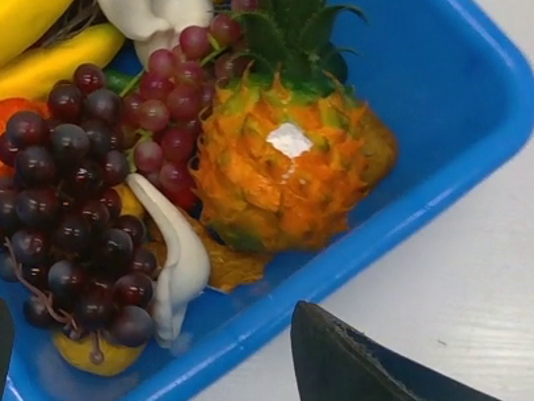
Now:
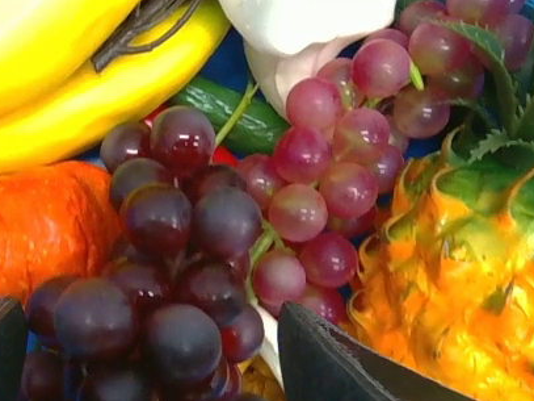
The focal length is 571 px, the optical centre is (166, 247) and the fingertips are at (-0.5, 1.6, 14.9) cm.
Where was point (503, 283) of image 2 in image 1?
[245, 120]
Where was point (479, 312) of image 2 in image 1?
[238, 139]
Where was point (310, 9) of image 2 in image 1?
[154, 14]
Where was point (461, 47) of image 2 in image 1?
[234, 26]
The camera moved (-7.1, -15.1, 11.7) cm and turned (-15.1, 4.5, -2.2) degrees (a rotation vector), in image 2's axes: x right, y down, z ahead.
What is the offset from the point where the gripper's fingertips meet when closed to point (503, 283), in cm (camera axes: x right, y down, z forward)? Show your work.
Match in image 1: (245, 120)
Lens distortion: small
With the camera's turn undone = (245, 120) rotated by (15.1, -4.5, 2.2) degrees = (213, -47)
Parallax in y = -47 - 283 = -330 px
Pixels from centre = -47 - 247 = -294 px
Depth = (focal length * move down - pixels from centre * move ahead) / parallax = (571 * (-15.1) - (-294) * 11.7) / (-330) = (-8622.1 - (-3439.8)) / (-330) = -5182.3 / (-330) = 15.7 cm
Right of the camera = (x - centre x) * depth / focal length = (503 - 166) * 15.7 / 571 = 9.3 cm
Down from the camera = (y - centre y) * depth / focal length = (283 - 247) * 15.7 / 571 = 1.0 cm
From the fingertips = (right, down, depth) - fingertips = (9.3, 1.0, 15.7) - (-0.5, 1.6, 14.9) = (9.8, -0.6, 0.8) cm
Between the fingers? no
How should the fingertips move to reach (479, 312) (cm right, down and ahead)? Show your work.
Match in image 1: (238, 139)
Lens distortion: small
With the camera's turn undone = (238, 139) rotated by (15.1, -4.5, 2.2) degrees = (204, -25)
Parallax in y = -25 - 312 = -337 px
Pixels from centre = -25 - 247 = -272 px
Depth = (focal length * move down - pixels from centre * move ahead) / parallax = (571 * (-15.1) - (-272) * 11.7) / (-337) = (-8622.1 - (-3182.4)) / (-337) = -5439.7 / (-337) = 16.1 cm
Right of the camera = (x - centre x) * depth / focal length = (479 - 166) * 16.1 / 571 = 8.8 cm
Down from the camera = (y - centre y) * depth / focal length = (312 - 247) * 16.1 / 571 = 1.8 cm
From the fingertips = (right, down, depth) - fingertips = (8.8, 1.8, 16.1) - (-0.5, 1.6, 14.9) = (9.3, 0.2, 1.2) cm
Between the fingers? no
